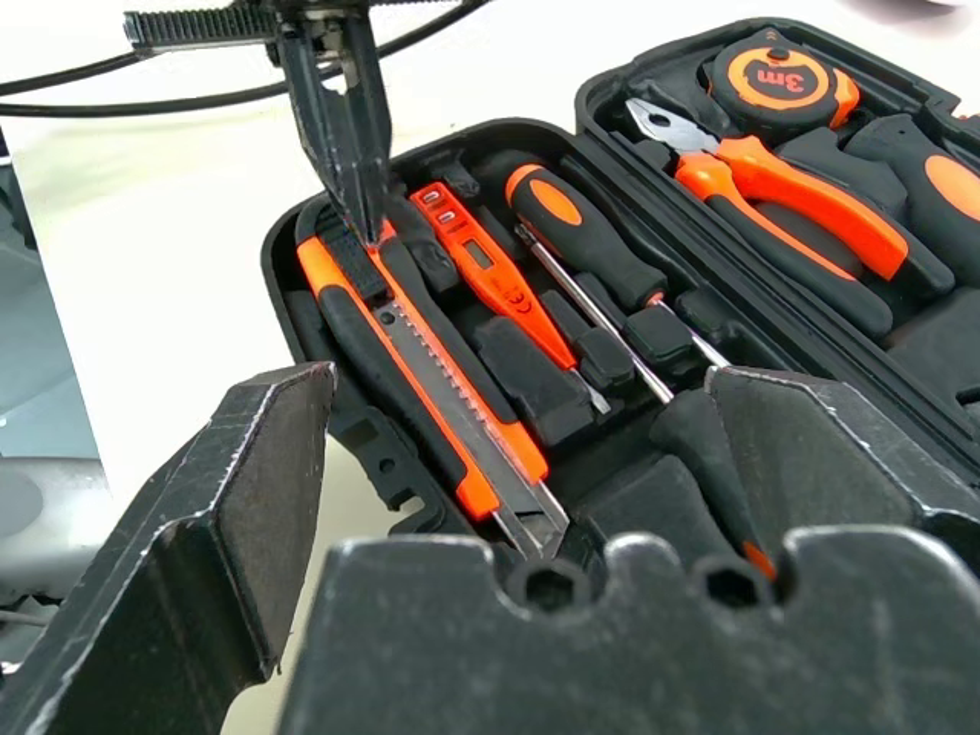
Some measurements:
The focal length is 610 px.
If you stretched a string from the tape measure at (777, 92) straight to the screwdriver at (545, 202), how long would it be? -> They're about 12.6 cm apart.
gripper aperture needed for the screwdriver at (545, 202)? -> The screwdriver at (545, 202): about 2.2 cm.
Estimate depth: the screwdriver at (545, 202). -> I'd say 24.1 cm.
